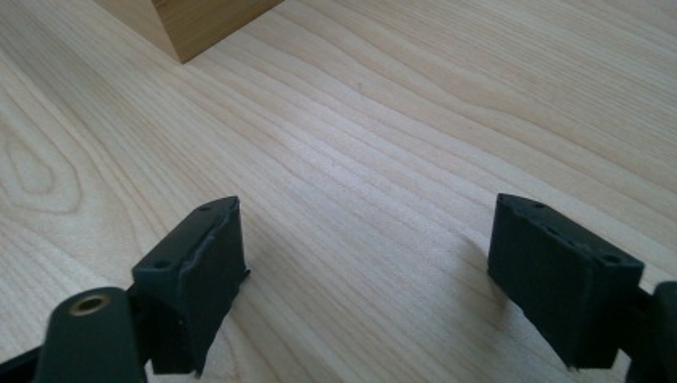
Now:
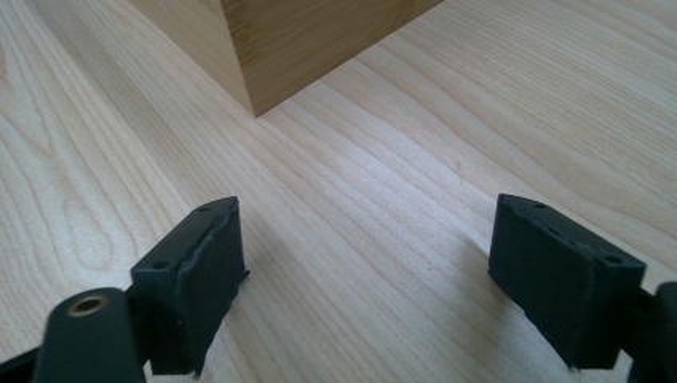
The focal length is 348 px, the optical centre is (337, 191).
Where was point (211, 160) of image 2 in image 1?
[143, 101]
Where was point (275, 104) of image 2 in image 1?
[200, 52]
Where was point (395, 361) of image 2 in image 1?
[304, 237]
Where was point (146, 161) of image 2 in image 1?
[82, 107]
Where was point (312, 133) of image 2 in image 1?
[233, 72]
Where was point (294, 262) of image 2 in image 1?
[218, 172]
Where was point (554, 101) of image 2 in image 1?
[446, 32]
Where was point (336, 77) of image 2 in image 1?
[255, 27]
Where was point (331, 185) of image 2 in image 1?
[250, 112]
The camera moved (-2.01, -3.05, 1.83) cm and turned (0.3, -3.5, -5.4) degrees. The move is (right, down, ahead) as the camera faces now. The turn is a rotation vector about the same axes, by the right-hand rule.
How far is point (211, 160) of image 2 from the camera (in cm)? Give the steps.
Match in image 1: (143, 101)
Lens distortion: small
Corrected for the turn = (143, 101) rotated by (-0.3, 3.5, 5.4) degrees = (179, 89)
Disparity in y = 89 - 160 = -71 px
Pixels from centre = 89 - 191 = -102 px
Depth = (focal length * move down - pixels from centre * move ahead) / disparity = (348 * (-3.05) - (-102) * 1.83) / (-71) = (-1061.4 - (-186.66)) / (-71) = -874.74 / (-71) = 12.3 cm
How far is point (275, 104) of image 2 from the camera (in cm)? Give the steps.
Match in image 1: (200, 52)
Lens distortion: small
Corrected for the turn = (200, 52) rotated by (-0.3, 3.5, 5.4) degrees = (237, 46)
Disparity in y = 46 - 104 = -58 px
Pixels from centre = 46 - 191 = -145 px
Depth = (focal length * move down - pixels from centre * move ahead) / disparity = (348 * (-3.05) - (-145) * 1.83) / (-58) = (-1061.4 - (-265.35)) / (-58) = -796.05 / (-58) = 13.7 cm
